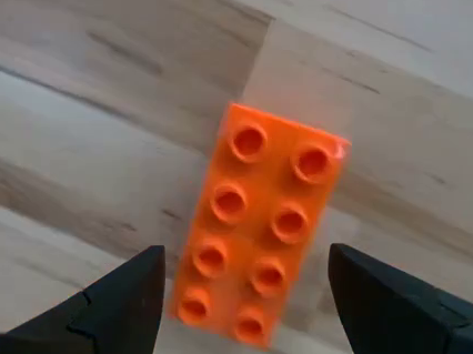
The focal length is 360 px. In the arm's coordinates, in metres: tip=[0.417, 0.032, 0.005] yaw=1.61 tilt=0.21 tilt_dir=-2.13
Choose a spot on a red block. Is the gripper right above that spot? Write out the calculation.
Red block: pixel (260, 223)
Spot straight below the gripper: (251, 258)
Error right in the image ≈ 0.004 m
Error up in the image ≈ 0.014 m
Image right, in the arm's axes = (cos(yaw), sin(yaw)) = (cos(1.61), sin(1.61)) = (-0.039, 0.999)
Image up, in the arm's axes = (-sin(yaw), cos(yaw)) = (-0.999, -0.039)
Move = error right × image right + error up × image up = 0.004 × (-0.039, 0.999) + 0.014 × (-0.999, -0.039) = (-0.014, 0.003) m
Target = tip + move = (0.417, 0.032) + (-0.014, 0.003) = (0.403, 0.035) m
Length of the move = √((-0.014)² + 0.003²) = 0.014 m
Lined up (within 0.02 m)? 0.014 < 0.02, so yes
